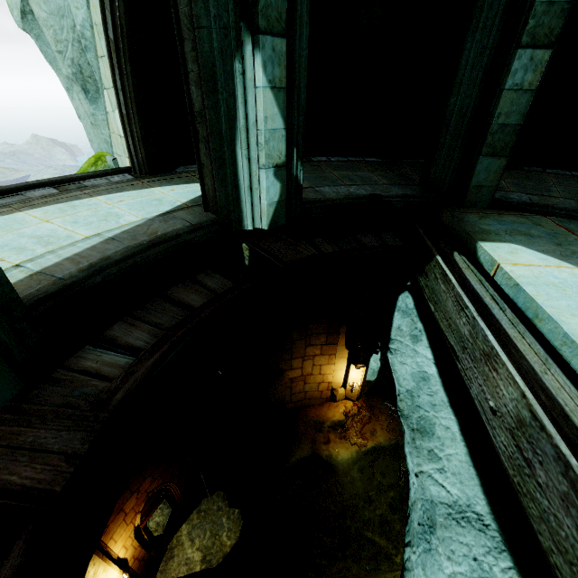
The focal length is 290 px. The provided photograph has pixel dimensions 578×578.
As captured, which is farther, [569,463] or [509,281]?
[509,281]

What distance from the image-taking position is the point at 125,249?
3.13 meters

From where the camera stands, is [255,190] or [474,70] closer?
[255,190]

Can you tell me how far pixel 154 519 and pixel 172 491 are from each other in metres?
2.54

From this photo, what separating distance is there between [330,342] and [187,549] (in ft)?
31.3

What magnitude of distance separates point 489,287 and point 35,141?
105 metres

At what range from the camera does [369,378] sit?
40.9 ft

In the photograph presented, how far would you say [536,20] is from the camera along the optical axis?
330cm

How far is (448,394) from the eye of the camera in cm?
375

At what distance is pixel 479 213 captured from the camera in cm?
438

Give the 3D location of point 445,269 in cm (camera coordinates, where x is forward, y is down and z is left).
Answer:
(336, -23, -182)

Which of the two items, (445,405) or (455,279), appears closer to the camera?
(455,279)

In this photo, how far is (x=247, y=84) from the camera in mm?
2951

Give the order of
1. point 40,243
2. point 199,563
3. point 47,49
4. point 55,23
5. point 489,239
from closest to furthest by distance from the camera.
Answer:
point 40,243
point 489,239
point 55,23
point 47,49
point 199,563

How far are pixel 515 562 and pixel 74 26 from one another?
1007 cm

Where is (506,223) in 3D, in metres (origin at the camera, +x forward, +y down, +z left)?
(4.05, -0.92, -3.05)

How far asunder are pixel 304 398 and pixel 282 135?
34.7ft

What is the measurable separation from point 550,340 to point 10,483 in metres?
3.69

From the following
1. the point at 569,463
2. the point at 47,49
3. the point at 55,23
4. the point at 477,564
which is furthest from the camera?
the point at 47,49

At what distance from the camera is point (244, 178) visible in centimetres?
340

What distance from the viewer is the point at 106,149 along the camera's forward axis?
25.2 feet

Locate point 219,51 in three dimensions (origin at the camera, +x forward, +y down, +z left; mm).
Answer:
(2721, -2240, 659)

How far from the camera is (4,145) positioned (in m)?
75.9
